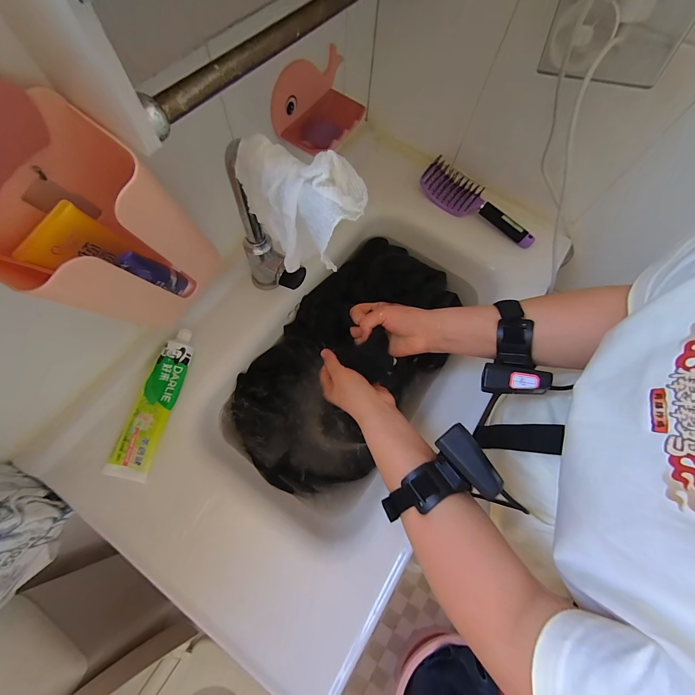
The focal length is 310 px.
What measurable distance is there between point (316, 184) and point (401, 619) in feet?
4.209

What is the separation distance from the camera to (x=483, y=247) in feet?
1.888

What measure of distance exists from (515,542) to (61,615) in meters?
0.701

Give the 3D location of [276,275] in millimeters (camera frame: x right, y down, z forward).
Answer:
(-107, -109, 465)

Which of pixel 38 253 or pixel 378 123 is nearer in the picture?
pixel 38 253

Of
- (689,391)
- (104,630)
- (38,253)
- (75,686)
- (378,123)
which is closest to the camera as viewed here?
(689,391)

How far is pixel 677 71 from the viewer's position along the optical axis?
0.350 meters

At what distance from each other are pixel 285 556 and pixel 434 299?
45.8 cm

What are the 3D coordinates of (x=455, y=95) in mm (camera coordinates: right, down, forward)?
(208, -485, 589)

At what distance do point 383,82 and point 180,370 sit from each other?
2.068ft

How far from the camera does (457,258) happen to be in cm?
59.2

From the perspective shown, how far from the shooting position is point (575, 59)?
34.8 centimetres

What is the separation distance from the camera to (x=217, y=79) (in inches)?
9.76

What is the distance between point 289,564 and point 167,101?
497 millimetres

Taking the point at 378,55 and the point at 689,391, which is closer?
the point at 689,391

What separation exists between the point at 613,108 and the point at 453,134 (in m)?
0.349

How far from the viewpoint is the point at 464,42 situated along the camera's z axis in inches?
19.38

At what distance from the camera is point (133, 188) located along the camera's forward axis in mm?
240

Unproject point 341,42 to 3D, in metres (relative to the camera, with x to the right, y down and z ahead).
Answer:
(-0.010, -0.493, 0.497)

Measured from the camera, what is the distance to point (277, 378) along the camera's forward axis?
1.685 feet

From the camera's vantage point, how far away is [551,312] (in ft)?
1.125

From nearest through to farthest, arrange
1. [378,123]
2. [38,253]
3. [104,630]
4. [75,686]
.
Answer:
[38,253], [75,686], [104,630], [378,123]

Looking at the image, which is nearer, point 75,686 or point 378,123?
point 75,686
